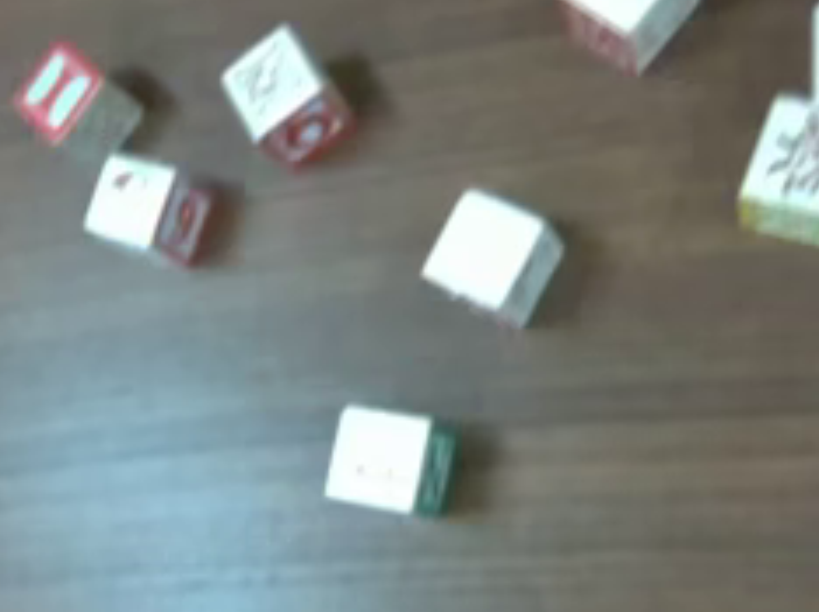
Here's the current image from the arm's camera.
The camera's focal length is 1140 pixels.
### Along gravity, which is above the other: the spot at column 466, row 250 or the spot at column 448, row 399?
It's the spot at column 466, row 250.

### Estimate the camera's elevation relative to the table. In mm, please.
It's 364 millimeters up.

